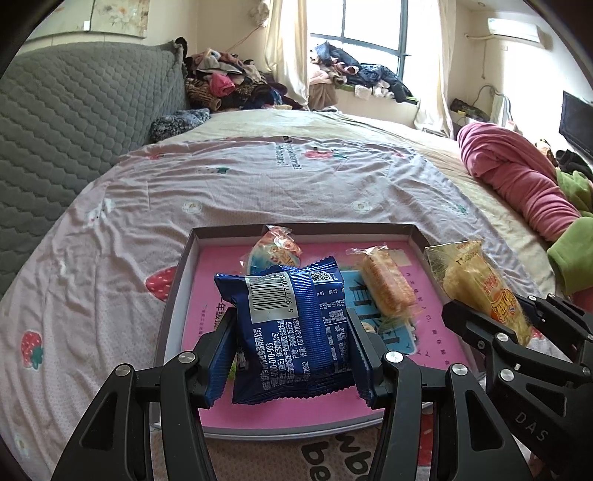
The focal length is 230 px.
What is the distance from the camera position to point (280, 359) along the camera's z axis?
89 mm

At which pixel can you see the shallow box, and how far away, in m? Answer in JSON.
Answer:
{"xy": [174, 292], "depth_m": 0.203}

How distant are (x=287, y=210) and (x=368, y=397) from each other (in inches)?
12.00

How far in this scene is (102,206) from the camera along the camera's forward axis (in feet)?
1.133

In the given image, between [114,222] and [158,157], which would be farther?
[158,157]

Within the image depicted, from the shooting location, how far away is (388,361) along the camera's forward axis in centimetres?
7.3

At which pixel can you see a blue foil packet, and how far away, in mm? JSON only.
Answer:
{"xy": [292, 318], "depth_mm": 101}

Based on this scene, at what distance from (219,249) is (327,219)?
0.530 feet

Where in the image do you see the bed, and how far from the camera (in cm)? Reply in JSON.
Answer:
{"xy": [259, 184], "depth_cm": 39.2}

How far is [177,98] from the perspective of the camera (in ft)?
3.244

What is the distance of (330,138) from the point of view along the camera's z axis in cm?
71.2

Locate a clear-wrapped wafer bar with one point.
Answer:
(387, 289)

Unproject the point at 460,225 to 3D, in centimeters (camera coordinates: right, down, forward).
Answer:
(32.7, -5.5, 35.8)

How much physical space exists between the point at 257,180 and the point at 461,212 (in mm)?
435

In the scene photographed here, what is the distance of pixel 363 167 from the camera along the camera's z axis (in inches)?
19.19

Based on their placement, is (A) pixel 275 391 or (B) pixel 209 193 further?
(B) pixel 209 193

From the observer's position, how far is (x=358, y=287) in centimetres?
24.9

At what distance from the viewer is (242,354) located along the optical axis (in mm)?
93

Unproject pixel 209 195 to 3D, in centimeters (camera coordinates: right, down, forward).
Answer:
(-14.1, -9.9, 36.2)

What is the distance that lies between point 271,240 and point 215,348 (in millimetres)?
155

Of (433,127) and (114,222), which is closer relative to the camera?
(114,222)
